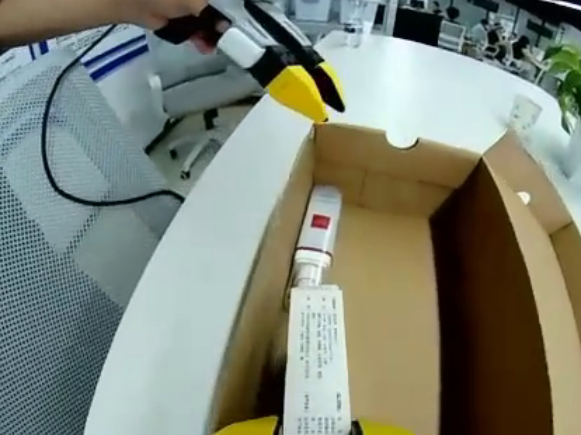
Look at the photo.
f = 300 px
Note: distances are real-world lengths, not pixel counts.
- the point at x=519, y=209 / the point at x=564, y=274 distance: 10.6 cm.
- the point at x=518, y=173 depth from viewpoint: 22.4 cm.
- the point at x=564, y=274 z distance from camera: 20.9 cm.
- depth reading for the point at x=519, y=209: 20.5 cm.
